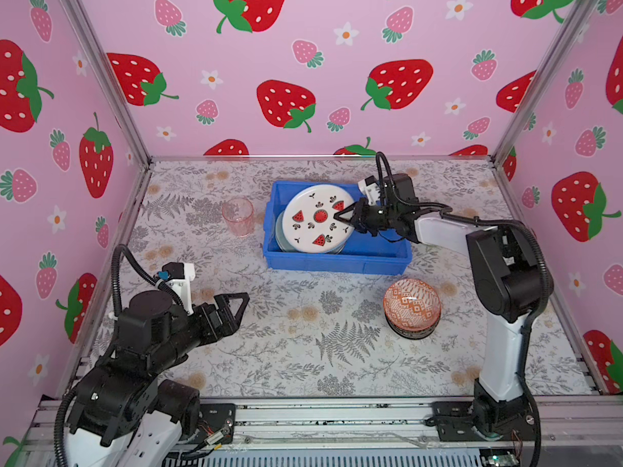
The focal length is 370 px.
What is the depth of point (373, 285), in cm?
95.6
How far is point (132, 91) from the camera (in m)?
1.081
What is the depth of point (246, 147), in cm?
125.3
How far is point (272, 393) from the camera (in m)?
0.800
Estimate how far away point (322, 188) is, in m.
1.016
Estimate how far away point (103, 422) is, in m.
0.453
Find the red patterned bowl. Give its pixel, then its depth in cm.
(412, 308), 83.7 cm
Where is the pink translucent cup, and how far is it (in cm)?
(238, 213), 109.1 cm
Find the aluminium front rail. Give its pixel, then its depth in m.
(265, 437), 0.747 m
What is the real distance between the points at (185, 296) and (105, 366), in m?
0.154
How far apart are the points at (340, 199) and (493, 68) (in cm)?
56.4
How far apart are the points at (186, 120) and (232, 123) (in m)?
0.143
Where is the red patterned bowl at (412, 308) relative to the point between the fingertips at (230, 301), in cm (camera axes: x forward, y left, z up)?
13.0, -38.4, -5.2
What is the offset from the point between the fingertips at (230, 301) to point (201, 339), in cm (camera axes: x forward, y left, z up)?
-10.0, 2.9, -3.3
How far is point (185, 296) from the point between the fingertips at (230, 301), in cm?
10.9
